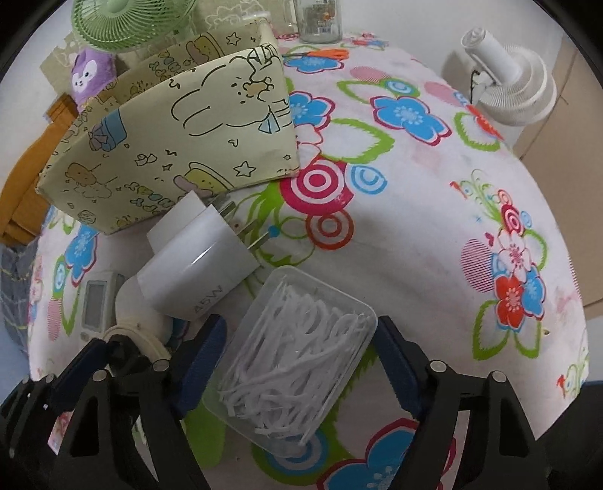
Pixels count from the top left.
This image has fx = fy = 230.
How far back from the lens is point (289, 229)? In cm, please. 14.7cm.
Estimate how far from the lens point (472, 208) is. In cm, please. 13.6cm.
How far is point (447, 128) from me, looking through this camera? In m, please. 0.168m.
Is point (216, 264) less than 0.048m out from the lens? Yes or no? No.
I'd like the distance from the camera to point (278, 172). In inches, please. 5.8in.
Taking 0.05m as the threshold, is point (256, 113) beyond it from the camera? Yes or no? Yes.
